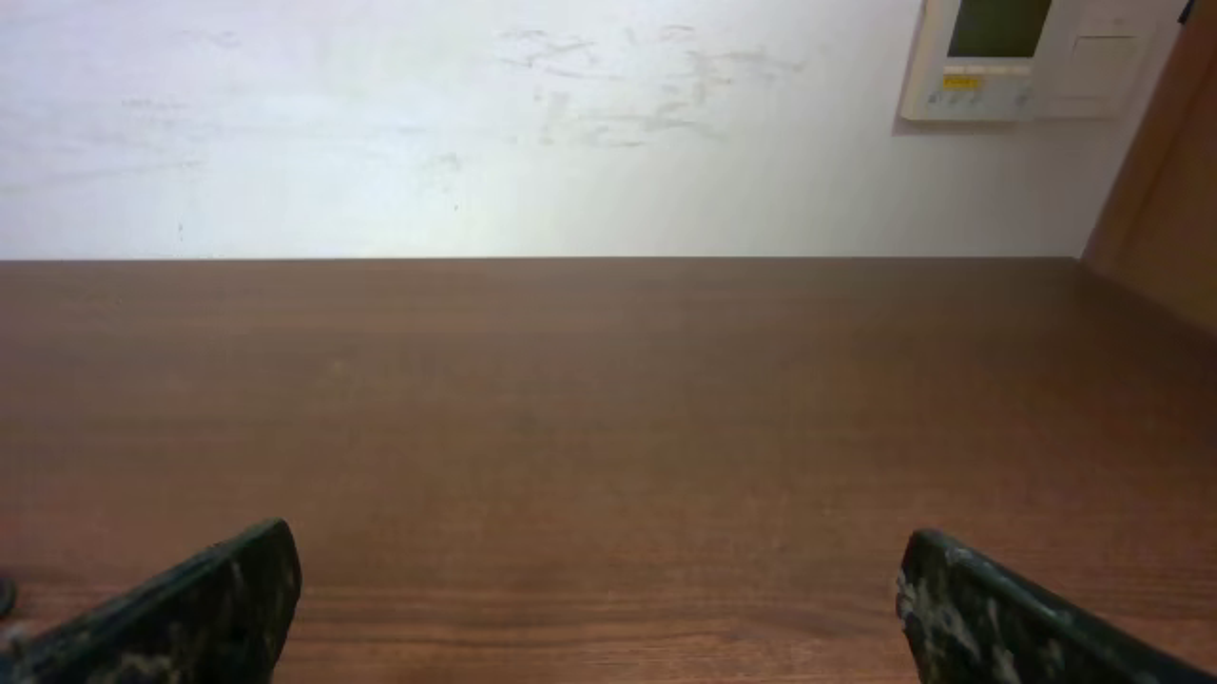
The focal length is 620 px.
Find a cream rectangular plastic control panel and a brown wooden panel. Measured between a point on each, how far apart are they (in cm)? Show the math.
Cream rectangular plastic control panel: pixel (1029, 56), depth: about 54.1 cm
Brown wooden panel: pixel (1162, 181), depth: about 56.7 cm
Offset in the image plane: about 17.6 cm
Depth offset = 56.7 - 54.1 = 2.6 cm
Distance = sqrt(offset in the image plane^2 + depth offset^2) = sqrt(17.6^2 + 2.6^2) = 17.8 cm
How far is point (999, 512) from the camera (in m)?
0.333
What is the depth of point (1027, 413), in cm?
41.2
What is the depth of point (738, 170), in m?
0.588
